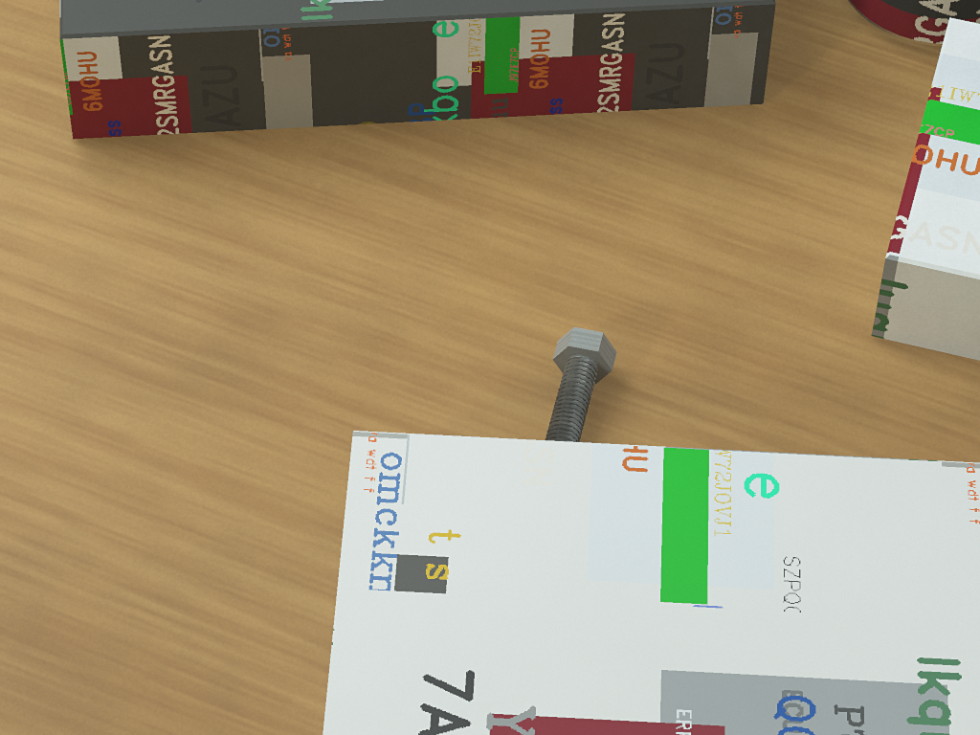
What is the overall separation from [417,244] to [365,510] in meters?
0.106

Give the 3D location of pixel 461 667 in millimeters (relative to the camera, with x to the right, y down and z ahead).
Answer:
(-6, 63, 655)

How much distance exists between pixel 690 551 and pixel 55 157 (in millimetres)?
208

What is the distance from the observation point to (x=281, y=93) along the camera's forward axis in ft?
2.549

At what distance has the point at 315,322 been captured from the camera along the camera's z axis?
0.749 meters

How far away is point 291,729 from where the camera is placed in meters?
0.679

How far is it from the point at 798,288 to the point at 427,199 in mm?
95

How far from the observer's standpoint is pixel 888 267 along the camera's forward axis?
2.387 feet

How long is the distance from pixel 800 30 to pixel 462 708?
245 mm

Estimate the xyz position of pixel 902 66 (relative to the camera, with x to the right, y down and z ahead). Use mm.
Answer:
(107, -78, 805)

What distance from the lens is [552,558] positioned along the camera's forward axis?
0.673 metres

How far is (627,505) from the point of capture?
682 mm

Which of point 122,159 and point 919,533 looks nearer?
point 919,533

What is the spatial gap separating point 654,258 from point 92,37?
148mm

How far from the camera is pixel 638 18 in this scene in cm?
76.6

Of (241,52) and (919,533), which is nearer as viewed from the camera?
(919,533)

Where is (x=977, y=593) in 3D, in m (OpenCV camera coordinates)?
(0.105, 0.049, 0.669)

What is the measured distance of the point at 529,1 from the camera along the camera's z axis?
30.10 inches

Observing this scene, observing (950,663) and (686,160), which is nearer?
(950,663)

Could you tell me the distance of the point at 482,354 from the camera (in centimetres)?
74.4

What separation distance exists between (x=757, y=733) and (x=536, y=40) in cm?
20.5
